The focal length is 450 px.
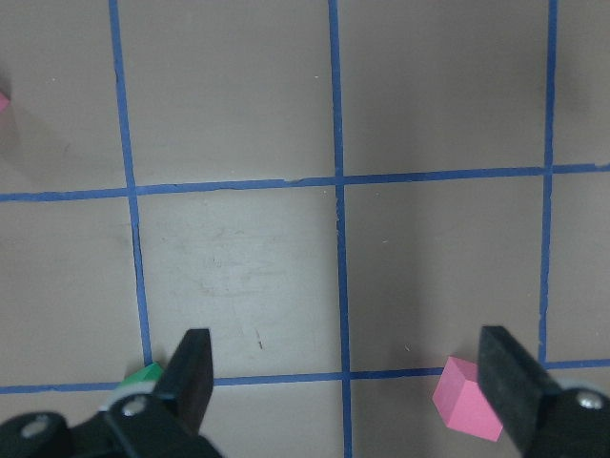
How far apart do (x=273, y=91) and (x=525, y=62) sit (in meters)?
0.283

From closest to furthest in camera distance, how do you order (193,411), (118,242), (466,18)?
1. (193,411)
2. (466,18)
3. (118,242)

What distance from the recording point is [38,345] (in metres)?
0.537

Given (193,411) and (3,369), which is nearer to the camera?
(193,411)

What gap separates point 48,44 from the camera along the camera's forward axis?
19.18 inches

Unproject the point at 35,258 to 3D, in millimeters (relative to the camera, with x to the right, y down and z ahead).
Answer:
(-325, 36, 522)

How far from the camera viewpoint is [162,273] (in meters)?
0.526

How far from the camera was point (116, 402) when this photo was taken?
0.100 metres

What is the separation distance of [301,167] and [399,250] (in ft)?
0.493

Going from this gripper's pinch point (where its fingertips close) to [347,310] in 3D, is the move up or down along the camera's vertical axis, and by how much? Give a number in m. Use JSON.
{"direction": "down", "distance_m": 0.060}

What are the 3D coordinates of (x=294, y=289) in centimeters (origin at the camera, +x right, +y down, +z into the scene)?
(-2.1, 7.3, 53.0)

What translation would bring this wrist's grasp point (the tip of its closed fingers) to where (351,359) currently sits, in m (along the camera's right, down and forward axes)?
(0.035, 0.121, 0.383)

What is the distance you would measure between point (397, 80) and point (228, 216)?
245 millimetres

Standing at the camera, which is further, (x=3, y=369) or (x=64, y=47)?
(x=3, y=369)

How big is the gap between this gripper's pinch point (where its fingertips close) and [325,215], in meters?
0.362

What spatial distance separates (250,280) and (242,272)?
0.013m

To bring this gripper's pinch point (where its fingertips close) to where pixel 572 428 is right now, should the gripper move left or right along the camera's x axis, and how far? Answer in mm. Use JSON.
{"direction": "right", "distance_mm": 40}

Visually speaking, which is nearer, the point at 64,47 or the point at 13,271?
the point at 64,47

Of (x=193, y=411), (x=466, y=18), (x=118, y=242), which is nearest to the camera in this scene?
(x=193, y=411)

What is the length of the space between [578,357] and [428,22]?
0.436m

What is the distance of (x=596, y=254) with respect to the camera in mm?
526

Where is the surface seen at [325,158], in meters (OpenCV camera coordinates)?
(0.015, -0.078, 0.508)

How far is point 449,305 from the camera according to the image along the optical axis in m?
0.534

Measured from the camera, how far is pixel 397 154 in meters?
0.508

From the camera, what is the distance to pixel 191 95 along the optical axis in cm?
49.7

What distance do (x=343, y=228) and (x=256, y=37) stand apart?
0.233m

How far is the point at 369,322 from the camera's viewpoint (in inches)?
21.10
